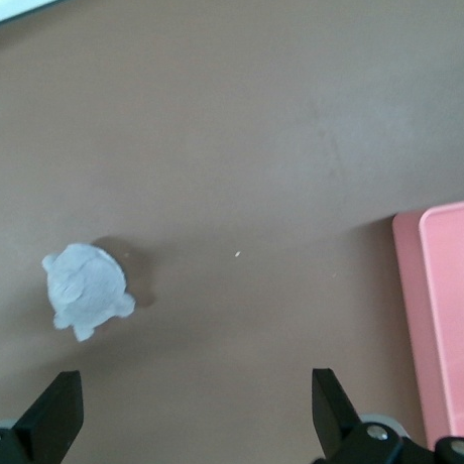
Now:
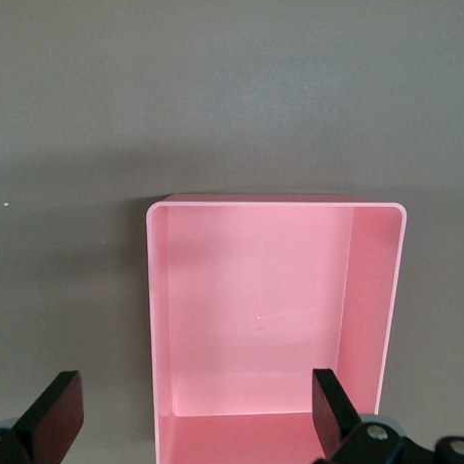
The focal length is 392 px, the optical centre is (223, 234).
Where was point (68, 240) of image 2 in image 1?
[300, 278]
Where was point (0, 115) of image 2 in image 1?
[227, 170]
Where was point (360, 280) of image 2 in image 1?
out of view
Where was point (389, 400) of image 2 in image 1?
out of view
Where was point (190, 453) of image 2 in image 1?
out of view
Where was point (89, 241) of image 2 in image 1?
[321, 275]
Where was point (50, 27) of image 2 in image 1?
[265, 83]
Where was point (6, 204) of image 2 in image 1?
[238, 253]
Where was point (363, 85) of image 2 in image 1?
out of view
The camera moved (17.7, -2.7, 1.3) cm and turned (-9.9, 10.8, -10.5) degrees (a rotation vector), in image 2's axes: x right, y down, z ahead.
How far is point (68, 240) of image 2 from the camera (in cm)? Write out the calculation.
Same point in image 1: (300, 278)
Lens distortion: small
Corrected for the turn = (300, 278) rotated by (9.9, -10.8, 10.5) degrees = (222, 216)
Disparity in x = 222 - 68 = 154 px
Pixels from centre = 222 - 223 = -1 px
Depth = (focal length * move right - pixels from centre * move ahead) / disparity = (392 * 17.7 - (-1) * 1.3) / 154 = (6938.4 - (-1.3)) / 154 = 6939.7 / 154 = 45.1 cm
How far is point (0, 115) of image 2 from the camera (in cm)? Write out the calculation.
Same point in image 1: (227, 170)
Lens distortion: small
Corrected for the turn = (227, 170) rotated by (9.9, -10.8, 10.5) degrees = (170, 91)
Disparity in x = 170 - 0 = 170 px
Pixels from centre = 170 - 223 = -53 px
Depth = (focal length * move right - pixels from centre * move ahead) / disparity = (392 * 17.7 - (-53) * 1.3) / 170 = (6938.4 - (-68.9)) / 170 = 7007.3 / 170 = 41.2 cm
